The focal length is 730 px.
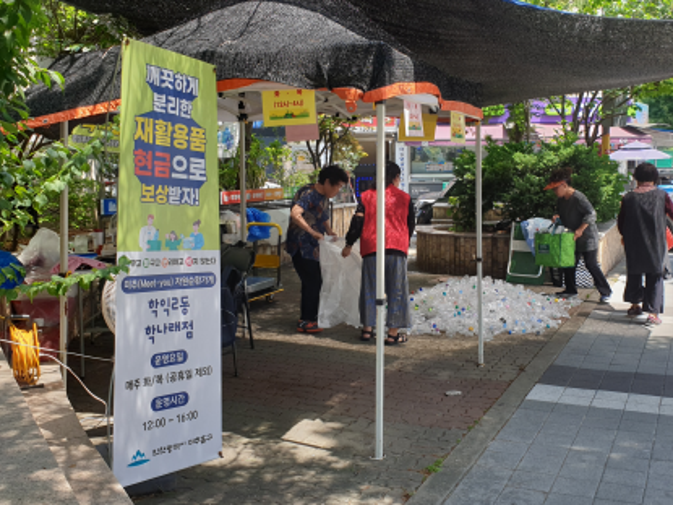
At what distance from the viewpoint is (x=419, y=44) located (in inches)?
212

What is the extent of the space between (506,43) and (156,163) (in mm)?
2861

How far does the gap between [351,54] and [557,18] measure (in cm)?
165

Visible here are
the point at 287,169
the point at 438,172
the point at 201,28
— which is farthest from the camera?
the point at 438,172

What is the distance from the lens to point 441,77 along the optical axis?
4.99 meters

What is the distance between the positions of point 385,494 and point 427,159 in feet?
74.1

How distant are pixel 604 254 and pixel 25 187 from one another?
29.1 feet

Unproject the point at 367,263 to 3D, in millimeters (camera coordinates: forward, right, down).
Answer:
(6804, 290, 106)

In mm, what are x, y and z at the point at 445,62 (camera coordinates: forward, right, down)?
(5614, 842, -1469)

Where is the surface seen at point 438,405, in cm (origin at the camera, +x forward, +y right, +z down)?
(527, 74, 111)

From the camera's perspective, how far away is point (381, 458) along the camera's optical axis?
14.1ft

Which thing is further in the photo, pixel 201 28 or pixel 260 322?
pixel 260 322

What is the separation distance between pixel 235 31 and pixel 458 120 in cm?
187

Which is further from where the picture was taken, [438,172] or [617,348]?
[438,172]

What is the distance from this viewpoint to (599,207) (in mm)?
11358

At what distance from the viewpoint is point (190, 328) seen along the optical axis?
3.88m

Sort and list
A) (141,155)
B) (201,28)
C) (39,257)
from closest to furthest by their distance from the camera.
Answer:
(141,155), (201,28), (39,257)

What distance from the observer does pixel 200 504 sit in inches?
148

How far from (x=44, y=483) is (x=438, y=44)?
3.88 metres

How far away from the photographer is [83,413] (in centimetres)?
510

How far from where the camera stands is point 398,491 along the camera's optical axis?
3.86m

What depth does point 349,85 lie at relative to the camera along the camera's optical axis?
4.10m

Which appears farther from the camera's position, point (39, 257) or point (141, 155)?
point (39, 257)
